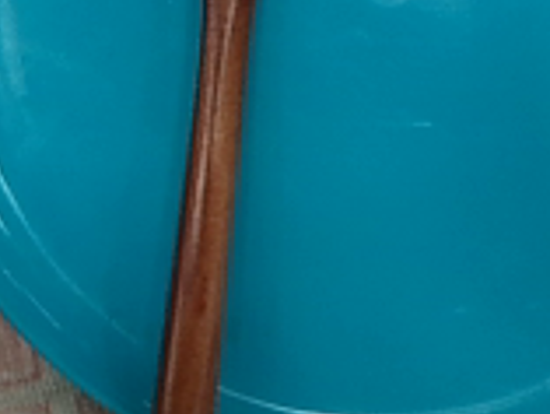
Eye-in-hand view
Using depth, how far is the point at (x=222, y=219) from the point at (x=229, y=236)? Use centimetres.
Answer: Roughly 0.3 cm in a straight line.
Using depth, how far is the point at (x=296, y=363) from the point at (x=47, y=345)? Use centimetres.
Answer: Roughly 4.3 cm in a straight line.
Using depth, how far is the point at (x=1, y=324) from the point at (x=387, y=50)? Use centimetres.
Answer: Roughly 8.4 cm in a straight line.
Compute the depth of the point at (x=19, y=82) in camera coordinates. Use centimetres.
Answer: Looks like 18.3 cm.
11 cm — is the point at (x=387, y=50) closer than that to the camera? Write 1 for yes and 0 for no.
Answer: 0
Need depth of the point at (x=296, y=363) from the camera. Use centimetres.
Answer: 19.2 cm.
